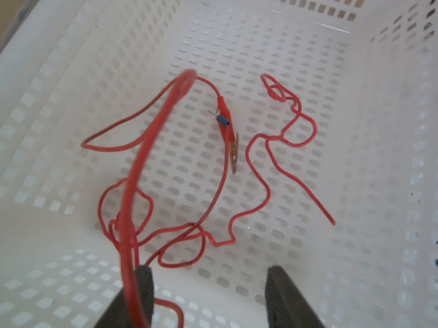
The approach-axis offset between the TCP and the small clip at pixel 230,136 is 141 millimetres.
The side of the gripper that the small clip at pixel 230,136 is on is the right.
